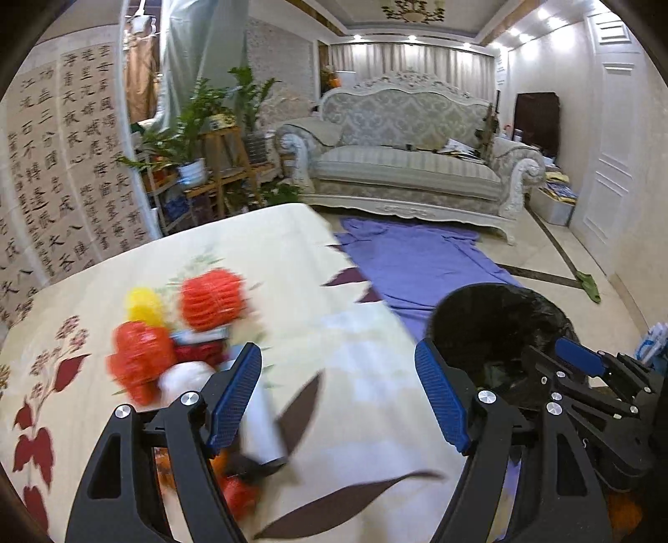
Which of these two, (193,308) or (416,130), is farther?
(416,130)

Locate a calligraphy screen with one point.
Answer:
(54, 166)

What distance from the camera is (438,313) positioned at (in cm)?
32.8

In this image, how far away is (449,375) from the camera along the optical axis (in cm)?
8.1

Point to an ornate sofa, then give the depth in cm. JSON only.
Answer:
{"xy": [409, 163], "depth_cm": 143.0}

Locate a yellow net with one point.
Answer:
[144,304]

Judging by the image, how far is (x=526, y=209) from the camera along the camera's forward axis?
2059mm

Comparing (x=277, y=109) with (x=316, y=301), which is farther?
(x=277, y=109)

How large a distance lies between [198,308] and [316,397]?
124 mm

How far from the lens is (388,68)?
399.9cm

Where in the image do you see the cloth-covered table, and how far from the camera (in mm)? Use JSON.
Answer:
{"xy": [317, 259], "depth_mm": 311}

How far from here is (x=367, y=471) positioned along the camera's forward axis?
0.130m

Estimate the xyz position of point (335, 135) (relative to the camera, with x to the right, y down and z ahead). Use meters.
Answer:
(-0.020, -1.181, 1.836)

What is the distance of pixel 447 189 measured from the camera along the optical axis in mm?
1422

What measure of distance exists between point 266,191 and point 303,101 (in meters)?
2.899

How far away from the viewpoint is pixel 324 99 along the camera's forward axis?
76.20 inches

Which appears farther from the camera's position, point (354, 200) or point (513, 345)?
point (354, 200)

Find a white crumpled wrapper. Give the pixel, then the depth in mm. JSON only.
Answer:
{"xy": [183, 382], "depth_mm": 146}

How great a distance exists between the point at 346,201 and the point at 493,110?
1459 millimetres

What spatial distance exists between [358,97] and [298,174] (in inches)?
38.54

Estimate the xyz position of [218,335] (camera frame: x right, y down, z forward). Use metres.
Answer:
(-0.107, 0.048, 0.209)

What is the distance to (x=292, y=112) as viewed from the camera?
303.8cm
